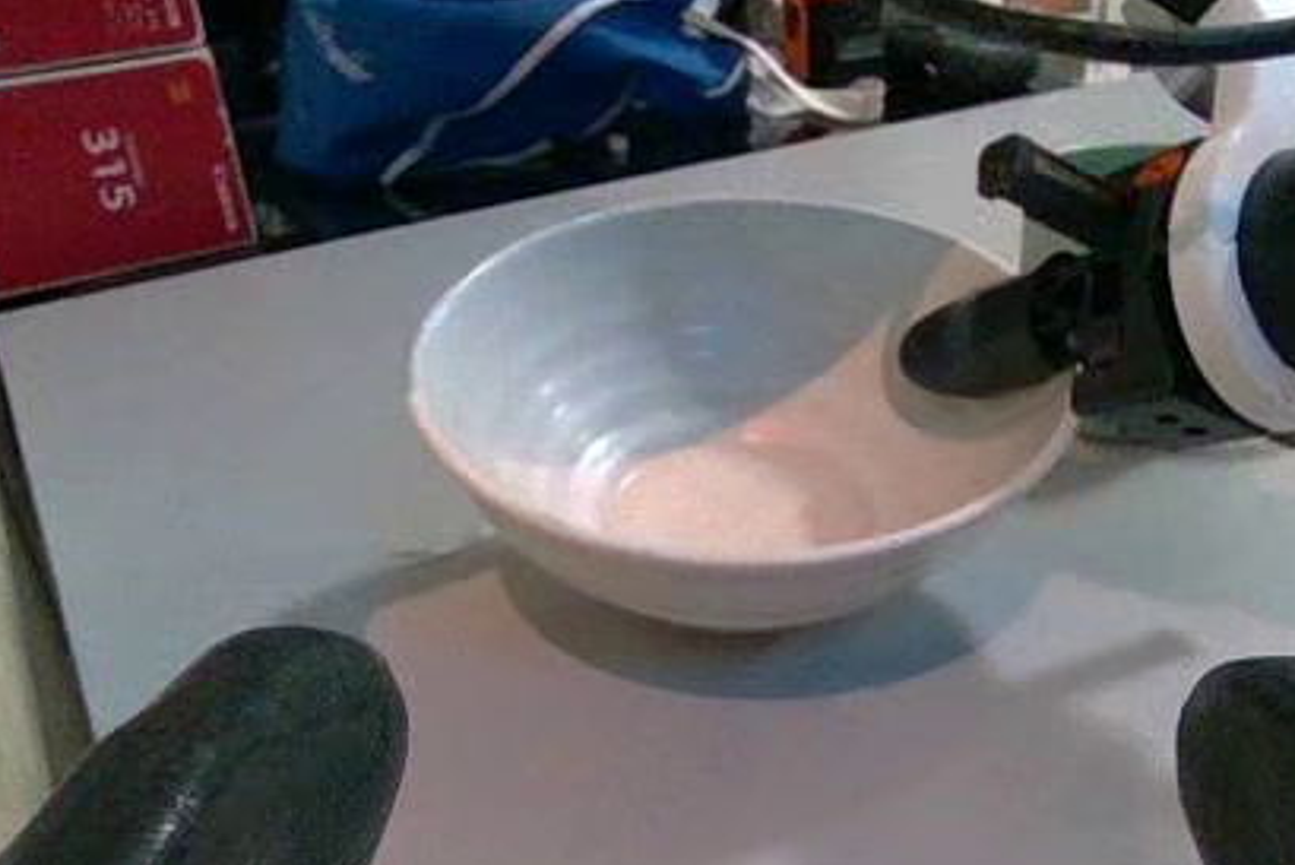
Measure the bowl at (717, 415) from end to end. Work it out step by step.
Actual span ≈ 15.4 cm
Edges: (416, 415), (1068, 415)
Span in pixels = 1068 - 416 = 652 px
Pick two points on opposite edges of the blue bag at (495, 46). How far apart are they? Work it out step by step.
Actual span ≈ 27.8 cm
Edges: (284, 83), (709, 10)
Span in pixels = √((709 - 284)² + (83 - 10)²) = 431 px
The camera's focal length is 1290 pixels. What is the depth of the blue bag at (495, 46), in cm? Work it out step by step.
Distance = focal length · actual span / span in pixels = 1290 · 27.8 / 431 = 83.2 cm
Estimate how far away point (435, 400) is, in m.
0.318
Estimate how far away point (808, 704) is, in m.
0.308
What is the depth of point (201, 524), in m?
0.417
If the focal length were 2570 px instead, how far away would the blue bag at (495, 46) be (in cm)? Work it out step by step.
Distance = focal length · actual span / span in pixels = 2570 · 27.8 / 431 = 165.8 cm
